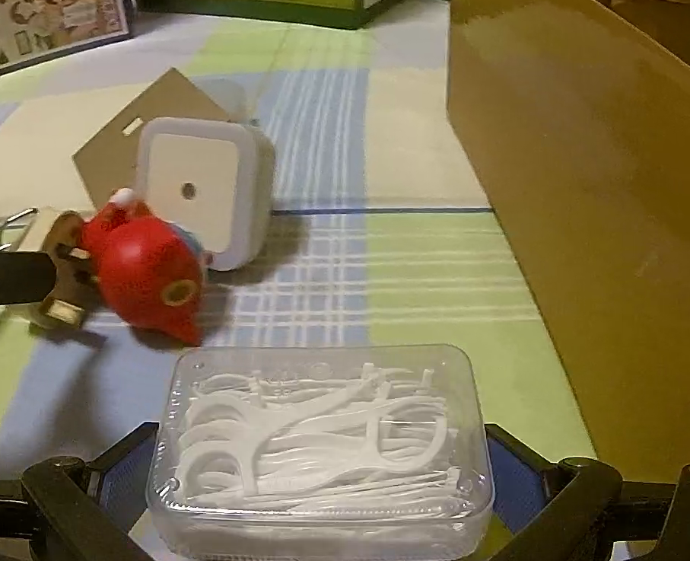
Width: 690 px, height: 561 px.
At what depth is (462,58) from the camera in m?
0.289

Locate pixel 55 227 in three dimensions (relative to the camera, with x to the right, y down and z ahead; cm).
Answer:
(-12.0, -2.3, 21.4)

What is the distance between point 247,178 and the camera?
9.05 inches

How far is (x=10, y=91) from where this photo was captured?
427mm

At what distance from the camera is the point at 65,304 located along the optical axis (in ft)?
0.707

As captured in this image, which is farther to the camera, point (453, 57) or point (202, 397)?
point (453, 57)

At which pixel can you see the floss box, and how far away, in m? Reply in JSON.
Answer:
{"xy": [322, 457], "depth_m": 0.117}

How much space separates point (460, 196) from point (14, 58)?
44.7 cm

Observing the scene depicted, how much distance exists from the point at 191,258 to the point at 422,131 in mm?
184

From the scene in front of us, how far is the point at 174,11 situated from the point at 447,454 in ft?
1.830

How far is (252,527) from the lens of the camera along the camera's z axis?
10.4 cm

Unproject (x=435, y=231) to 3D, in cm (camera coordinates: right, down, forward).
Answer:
(4.3, -2.3, 26.9)

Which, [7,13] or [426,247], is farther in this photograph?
[7,13]

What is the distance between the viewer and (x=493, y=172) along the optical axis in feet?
0.882

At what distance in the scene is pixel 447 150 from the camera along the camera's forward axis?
1.052 feet

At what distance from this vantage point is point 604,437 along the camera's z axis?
171 mm

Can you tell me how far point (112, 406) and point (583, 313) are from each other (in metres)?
0.175

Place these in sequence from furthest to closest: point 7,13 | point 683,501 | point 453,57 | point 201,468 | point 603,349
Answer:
point 7,13, point 453,57, point 603,349, point 201,468, point 683,501
